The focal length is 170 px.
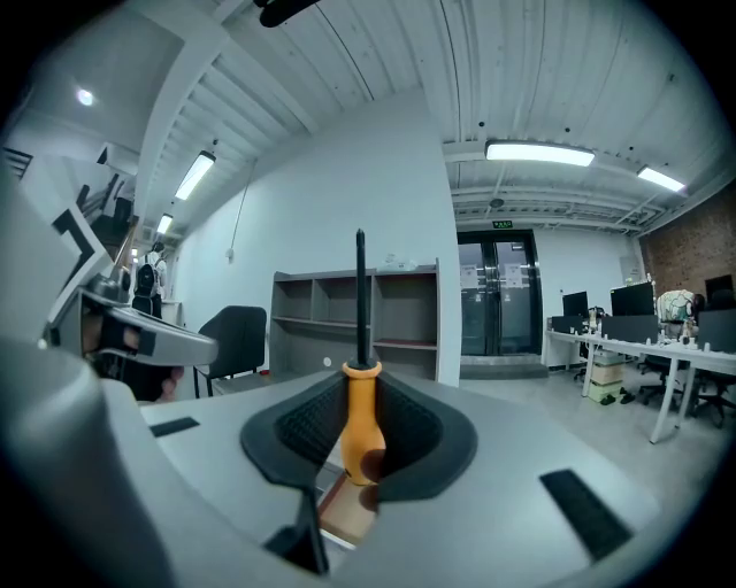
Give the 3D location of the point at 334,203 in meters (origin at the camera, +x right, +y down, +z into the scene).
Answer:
(-0.197, -0.533, 0.997)

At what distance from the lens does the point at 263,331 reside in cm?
100.9

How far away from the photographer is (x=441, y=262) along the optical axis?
715 millimetres

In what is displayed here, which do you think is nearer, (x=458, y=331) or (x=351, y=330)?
(x=458, y=331)

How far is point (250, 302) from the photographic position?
4.103ft

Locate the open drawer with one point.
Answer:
(349,508)

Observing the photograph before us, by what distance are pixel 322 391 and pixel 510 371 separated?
357.2 centimetres

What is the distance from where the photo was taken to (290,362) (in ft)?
3.225

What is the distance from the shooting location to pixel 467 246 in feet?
10.216

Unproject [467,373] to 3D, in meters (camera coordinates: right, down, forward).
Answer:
(1.766, 1.466, 2.596)

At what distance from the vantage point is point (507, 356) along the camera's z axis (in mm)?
2508

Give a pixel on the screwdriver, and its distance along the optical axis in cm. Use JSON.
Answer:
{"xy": [361, 423], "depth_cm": 9.7}

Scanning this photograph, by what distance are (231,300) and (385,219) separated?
1544 millimetres

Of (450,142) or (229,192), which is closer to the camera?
(450,142)

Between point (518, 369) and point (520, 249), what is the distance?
2200mm

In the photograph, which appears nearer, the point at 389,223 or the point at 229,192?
the point at 389,223

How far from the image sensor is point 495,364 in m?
2.531

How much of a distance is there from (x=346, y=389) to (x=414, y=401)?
0.048 m

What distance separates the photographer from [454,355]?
0.646 meters
